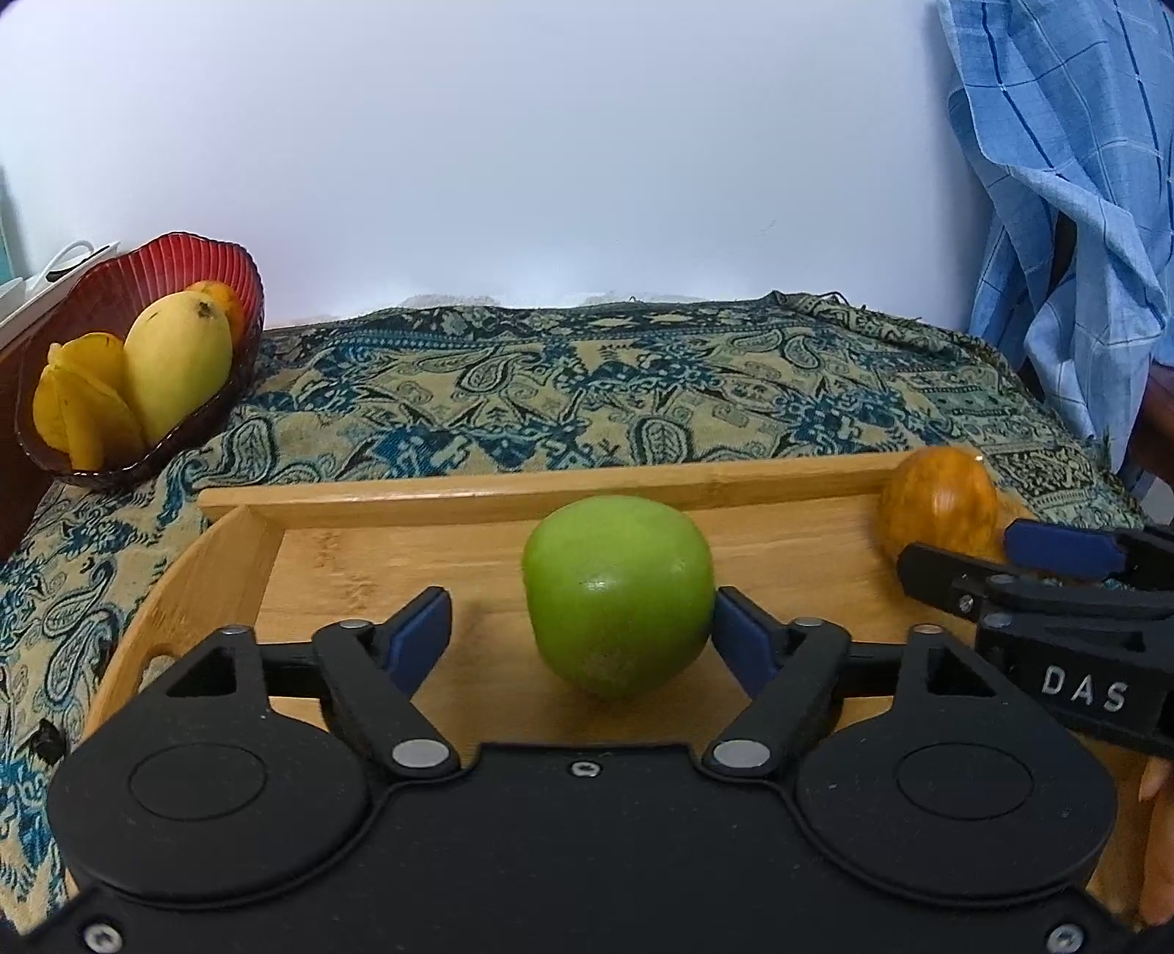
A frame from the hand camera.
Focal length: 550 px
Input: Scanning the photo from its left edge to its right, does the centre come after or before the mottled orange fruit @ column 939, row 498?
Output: Before.
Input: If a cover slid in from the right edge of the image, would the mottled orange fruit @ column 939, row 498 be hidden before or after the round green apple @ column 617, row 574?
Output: Before.
